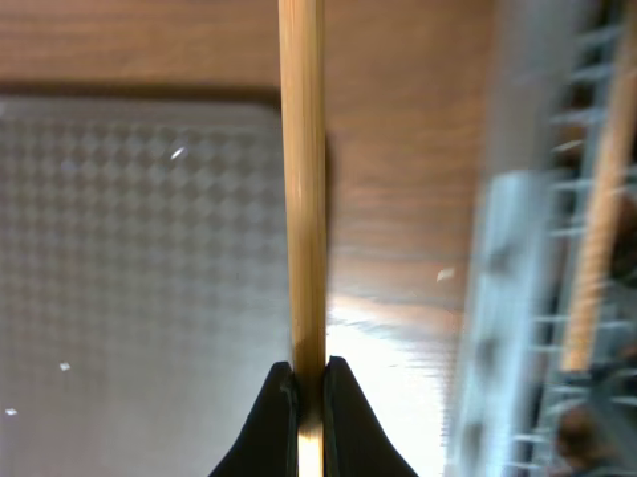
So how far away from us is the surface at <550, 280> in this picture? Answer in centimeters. 21.6 cm.
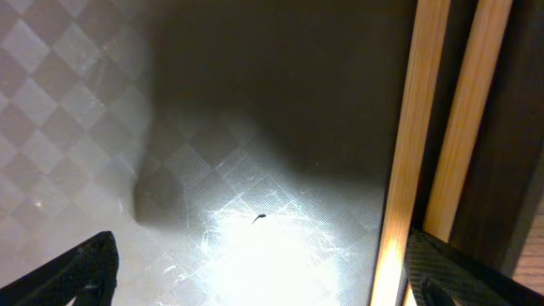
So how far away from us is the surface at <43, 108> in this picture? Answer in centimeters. 9.9 cm.
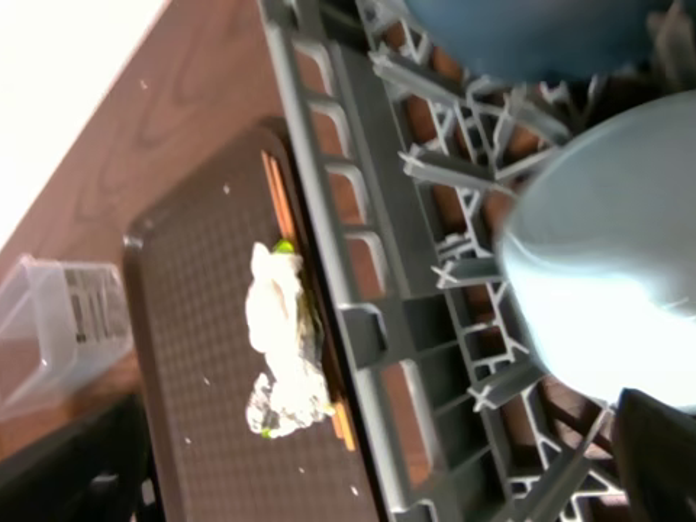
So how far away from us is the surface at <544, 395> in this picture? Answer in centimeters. 26.0 cm.
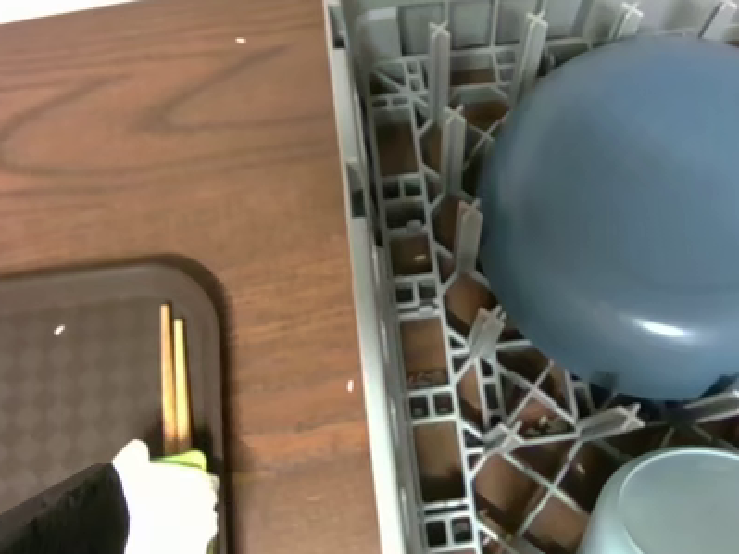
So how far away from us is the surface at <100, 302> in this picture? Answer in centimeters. 38.5 cm.
